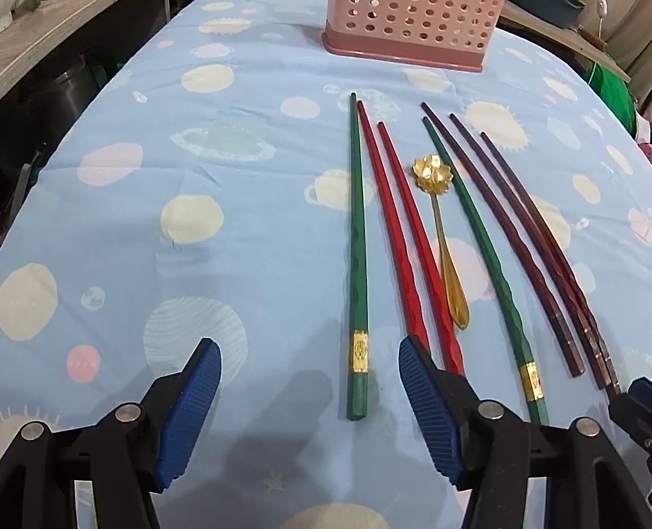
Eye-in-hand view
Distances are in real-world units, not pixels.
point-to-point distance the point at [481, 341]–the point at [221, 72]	0.29 m.
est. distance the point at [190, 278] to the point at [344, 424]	0.10 m.
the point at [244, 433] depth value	0.13 m.
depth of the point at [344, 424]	0.14 m.
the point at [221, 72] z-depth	0.27 m.
